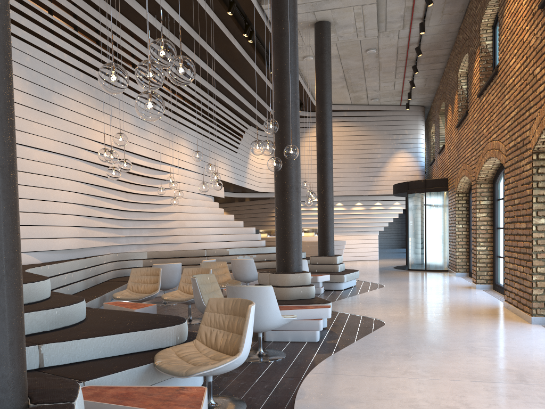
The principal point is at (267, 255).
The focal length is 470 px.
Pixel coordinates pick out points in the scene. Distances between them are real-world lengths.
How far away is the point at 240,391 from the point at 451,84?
480 inches

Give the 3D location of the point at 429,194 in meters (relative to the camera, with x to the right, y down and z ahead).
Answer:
(4.89, -1.82, 14.10)

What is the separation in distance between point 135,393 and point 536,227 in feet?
18.1

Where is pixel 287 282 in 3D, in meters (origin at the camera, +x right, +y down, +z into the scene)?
(0.28, 0.37, 6.32)

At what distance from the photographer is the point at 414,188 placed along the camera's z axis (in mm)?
14420

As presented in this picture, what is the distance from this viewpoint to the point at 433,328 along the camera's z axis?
19.5ft

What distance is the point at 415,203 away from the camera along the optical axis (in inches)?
567

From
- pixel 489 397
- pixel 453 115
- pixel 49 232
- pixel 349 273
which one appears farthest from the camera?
pixel 453 115

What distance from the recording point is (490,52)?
29.9 ft

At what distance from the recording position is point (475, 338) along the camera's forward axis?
5351 mm

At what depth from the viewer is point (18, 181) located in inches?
245

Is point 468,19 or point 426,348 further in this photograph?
point 468,19

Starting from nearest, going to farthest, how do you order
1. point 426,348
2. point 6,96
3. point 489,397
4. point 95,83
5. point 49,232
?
point 6,96, point 489,397, point 426,348, point 49,232, point 95,83

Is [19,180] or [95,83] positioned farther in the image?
[95,83]

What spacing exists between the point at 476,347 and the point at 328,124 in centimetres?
698

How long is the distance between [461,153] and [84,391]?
10932 millimetres

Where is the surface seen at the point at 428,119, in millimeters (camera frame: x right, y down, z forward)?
(6804, -5728, 19814)

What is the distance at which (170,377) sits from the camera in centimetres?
345

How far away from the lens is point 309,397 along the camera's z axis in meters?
3.57

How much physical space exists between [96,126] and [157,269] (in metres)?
2.73

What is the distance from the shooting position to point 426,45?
40.7ft

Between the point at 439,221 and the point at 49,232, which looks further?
the point at 439,221

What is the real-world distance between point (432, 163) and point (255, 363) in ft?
52.0
